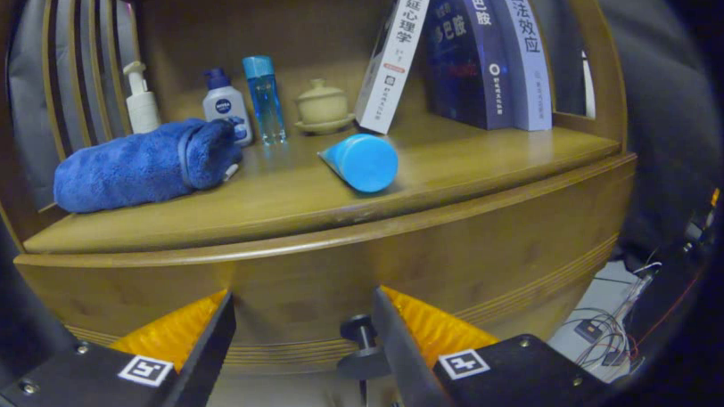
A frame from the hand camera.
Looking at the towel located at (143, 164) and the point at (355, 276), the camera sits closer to the point at (355, 276).
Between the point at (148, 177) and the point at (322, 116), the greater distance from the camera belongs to the point at (322, 116).
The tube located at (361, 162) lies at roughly 6.0 inches from the camera.
